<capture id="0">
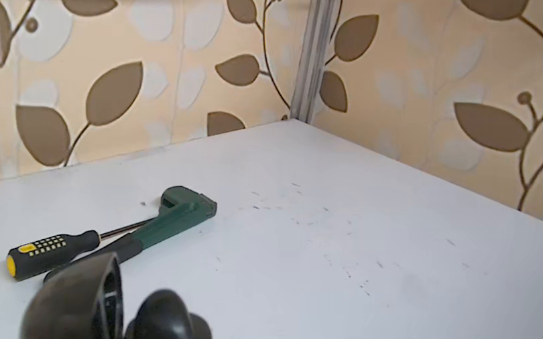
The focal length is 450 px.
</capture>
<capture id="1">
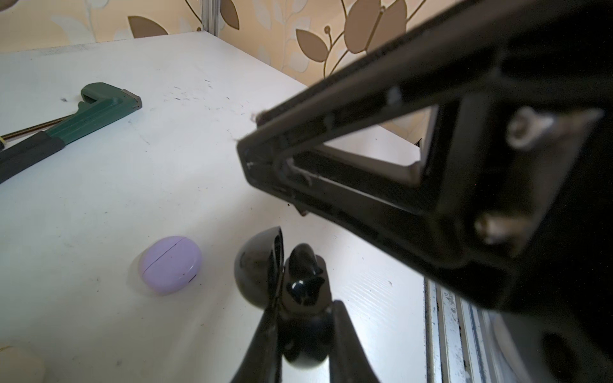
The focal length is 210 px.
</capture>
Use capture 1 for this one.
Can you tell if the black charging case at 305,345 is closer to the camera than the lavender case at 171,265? yes
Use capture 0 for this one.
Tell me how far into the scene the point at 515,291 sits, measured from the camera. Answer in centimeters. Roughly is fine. I'd estimate 52 cm.
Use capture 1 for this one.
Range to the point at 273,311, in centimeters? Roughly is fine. 8 cm.
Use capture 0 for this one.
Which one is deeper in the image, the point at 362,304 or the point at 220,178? The point at 220,178 is more distant.
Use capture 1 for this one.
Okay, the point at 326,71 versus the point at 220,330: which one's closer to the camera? Going with the point at 220,330.
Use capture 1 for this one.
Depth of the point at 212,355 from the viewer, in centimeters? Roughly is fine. It's roughly 18 cm from the lens.
